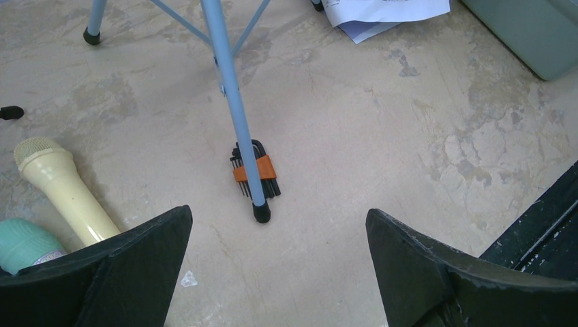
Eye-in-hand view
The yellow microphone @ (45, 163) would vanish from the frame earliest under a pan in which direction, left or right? right
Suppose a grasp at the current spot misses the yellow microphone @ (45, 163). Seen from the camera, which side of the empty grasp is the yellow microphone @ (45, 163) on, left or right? left
